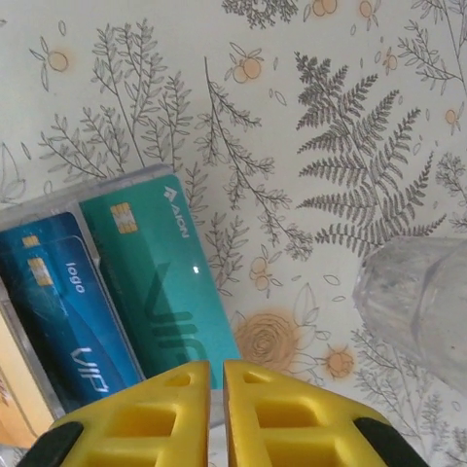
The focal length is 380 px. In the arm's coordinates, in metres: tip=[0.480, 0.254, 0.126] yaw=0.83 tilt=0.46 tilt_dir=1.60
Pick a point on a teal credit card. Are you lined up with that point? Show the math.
Teal credit card: pixel (157, 274)
Where the gripper would land: (168, 313)
Error right in the image ~ -0.004 m
Error up in the image ~ 0.014 m
Image right, in the arm's axes = (cos(yaw), sin(yaw)) = (cos(0.83), sin(0.83)) = (0.675, 0.738)
Image up, in the arm's axes = (-sin(yaw), cos(yaw)) = (-0.738, 0.675)
Move = error right * image right + error up * image up = -0.004 * (0.675, 0.738) + 0.014 * (-0.738, 0.675) = (-0.013, 0.006) m
Goal = tip + move = (0.480, 0.254) + (-0.013, 0.006) = (0.467, 0.260) m
Distance to move = sqrt((-0.013)**2 + 0.006**2) = 0.014 m
Lined up (within 0.02 m)? 0.014 < 0.02, so yes
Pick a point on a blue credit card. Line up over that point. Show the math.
Blue credit card: pixel (59, 299)
Where the gripper would land: (168, 313)
Error right in the image ~ -0.038 m
Error up in the image ~ 0.006 m
Image right, in the arm's axes = (cos(yaw), sin(yaw)) = (cos(0.83), sin(0.83)) = (0.675, 0.738)
Image up, in the arm's axes = (-sin(yaw), cos(yaw)) = (-0.738, 0.675)
Move = error right * image right + error up * image up = -0.038 * (0.675, 0.738) + 0.006 * (-0.738, 0.675) = (-0.030, -0.024) m
Goal = tip + move = (0.480, 0.254) + (-0.030, -0.024) = (0.450, 0.230) m
Distance to move = sqrt((-0.030)**2 + (-0.024)**2) = 0.038 m
Lined up already (within 0.02 m)? 0.038 >= 0.02, so no
